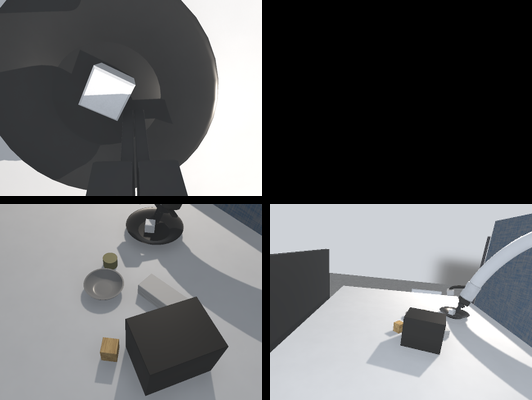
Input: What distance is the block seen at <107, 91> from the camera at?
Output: 7.2cm.
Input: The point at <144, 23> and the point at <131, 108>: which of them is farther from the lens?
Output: The point at <131, 108> is more distant.
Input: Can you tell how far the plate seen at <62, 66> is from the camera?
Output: It's about 9.1cm away.
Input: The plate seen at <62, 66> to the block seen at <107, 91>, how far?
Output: I'd say 4.3cm.
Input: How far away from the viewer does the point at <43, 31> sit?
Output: Roughly 7.6cm from the viewpoint.
